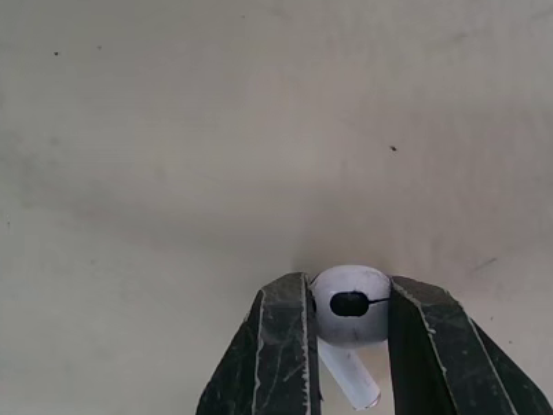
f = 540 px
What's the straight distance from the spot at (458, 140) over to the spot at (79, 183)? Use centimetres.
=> 6.7
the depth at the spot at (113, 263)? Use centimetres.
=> 10.2
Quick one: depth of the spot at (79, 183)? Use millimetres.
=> 98
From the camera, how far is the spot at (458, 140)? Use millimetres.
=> 89
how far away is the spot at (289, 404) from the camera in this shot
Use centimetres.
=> 6.2
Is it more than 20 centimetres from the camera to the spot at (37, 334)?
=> no
